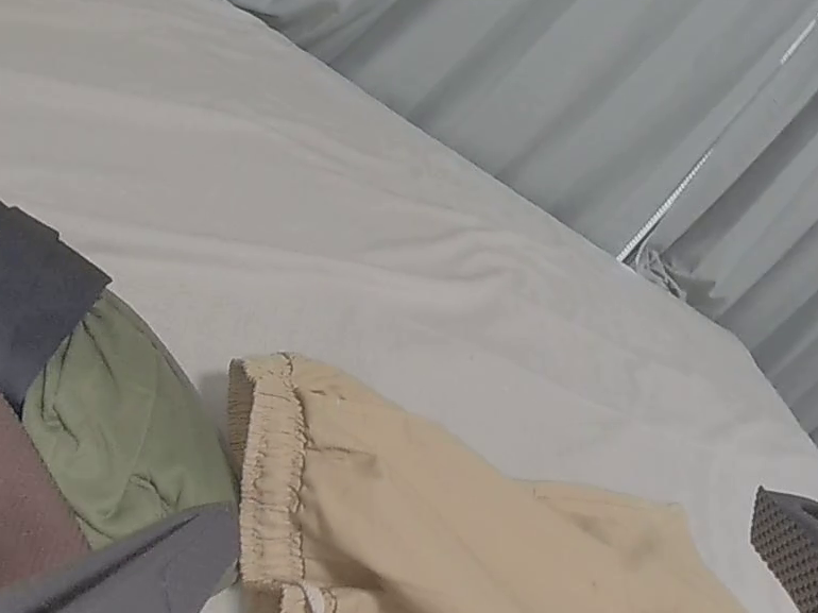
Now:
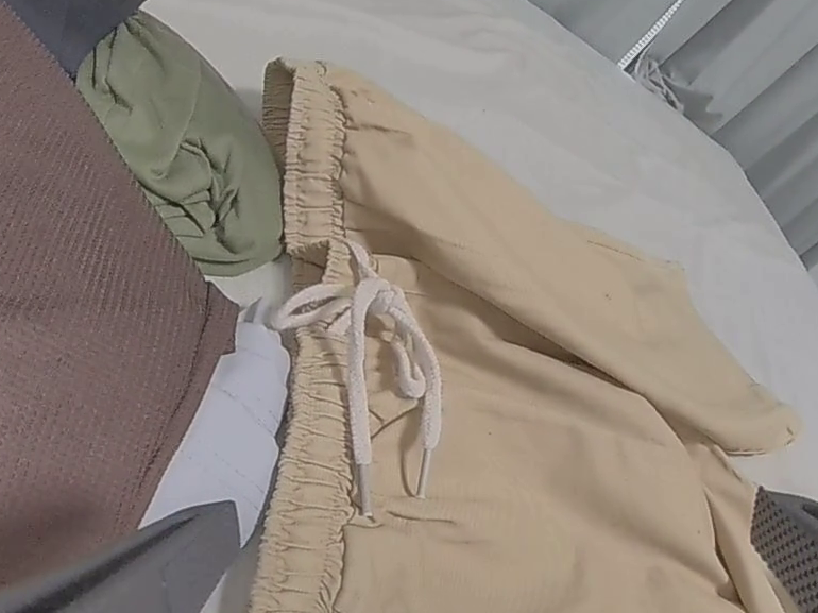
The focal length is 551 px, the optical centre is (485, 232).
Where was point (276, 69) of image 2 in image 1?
[239, 372]
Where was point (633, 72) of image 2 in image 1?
[634, 264]
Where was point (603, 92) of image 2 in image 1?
[603, 297]
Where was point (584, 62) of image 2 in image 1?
[583, 264]
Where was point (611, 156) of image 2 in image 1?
[609, 380]
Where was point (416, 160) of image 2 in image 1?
[380, 490]
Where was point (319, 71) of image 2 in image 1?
[284, 372]
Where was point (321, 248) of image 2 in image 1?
[276, 589]
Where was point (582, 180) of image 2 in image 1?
[576, 420]
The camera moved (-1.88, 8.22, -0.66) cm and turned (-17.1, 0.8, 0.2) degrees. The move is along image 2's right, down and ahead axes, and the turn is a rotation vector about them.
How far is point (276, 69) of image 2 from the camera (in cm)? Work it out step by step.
Match in image 1: (239, 372)
Lens distortion: too large to triangulate
Depth by eye ≈ 29.3 cm
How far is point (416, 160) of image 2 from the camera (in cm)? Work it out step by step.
Match in image 1: (380, 490)
Lens distortion: too large to triangulate
Depth by eye ≈ 27.7 cm
